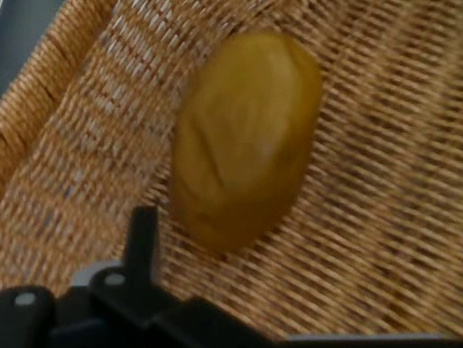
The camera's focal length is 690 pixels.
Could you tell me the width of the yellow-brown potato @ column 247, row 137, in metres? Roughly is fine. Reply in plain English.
Measured across, the yellow-brown potato @ column 247, row 137 comes to 0.05 metres.
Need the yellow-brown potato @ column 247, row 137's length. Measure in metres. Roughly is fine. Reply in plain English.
The object referred to as the yellow-brown potato @ column 247, row 137 is roughly 0.09 metres long.
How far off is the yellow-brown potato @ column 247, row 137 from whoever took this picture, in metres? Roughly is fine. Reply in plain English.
The distance between the lens and the yellow-brown potato @ column 247, row 137 is 0.26 metres.
